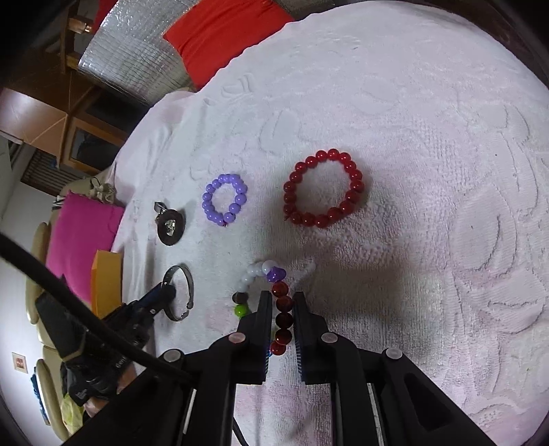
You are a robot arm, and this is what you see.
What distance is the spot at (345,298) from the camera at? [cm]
11.5 cm
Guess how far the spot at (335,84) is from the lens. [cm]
16.0 cm
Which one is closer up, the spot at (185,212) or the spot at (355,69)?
the spot at (355,69)
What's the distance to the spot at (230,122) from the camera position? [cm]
23.8 cm
